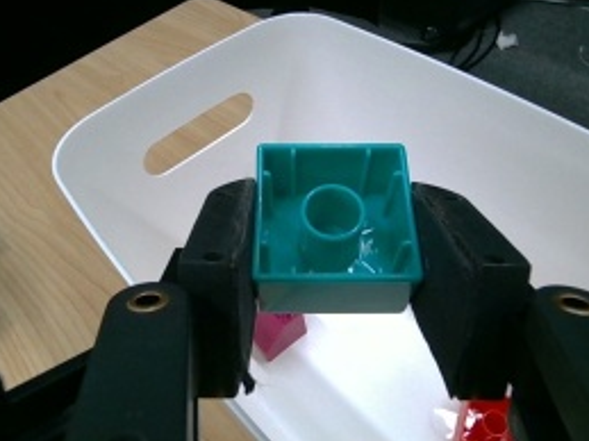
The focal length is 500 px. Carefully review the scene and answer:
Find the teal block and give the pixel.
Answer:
(330,233)

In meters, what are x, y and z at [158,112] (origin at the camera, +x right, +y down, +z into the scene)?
(-0.078, -0.062, 0.279)

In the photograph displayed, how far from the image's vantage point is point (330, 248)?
95 millimetres

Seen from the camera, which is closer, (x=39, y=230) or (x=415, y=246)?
(x=415, y=246)

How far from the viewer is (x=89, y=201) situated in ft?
0.852

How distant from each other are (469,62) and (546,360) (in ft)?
5.458

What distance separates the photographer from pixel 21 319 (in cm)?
35.6

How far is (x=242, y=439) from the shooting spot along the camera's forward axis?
0.945ft

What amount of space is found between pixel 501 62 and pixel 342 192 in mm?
1651

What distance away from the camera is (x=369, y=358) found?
12.11 inches

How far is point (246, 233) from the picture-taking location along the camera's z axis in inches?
3.39

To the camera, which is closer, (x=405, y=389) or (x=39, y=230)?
(x=405, y=389)

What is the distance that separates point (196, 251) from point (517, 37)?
1.816 m

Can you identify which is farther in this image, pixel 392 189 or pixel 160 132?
pixel 160 132

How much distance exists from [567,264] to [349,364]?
13.6 centimetres

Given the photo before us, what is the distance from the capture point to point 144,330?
0.064 meters

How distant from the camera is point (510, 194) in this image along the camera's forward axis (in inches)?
10.22

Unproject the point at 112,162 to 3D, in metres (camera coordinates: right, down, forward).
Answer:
(-0.101, -0.032, 0.274)
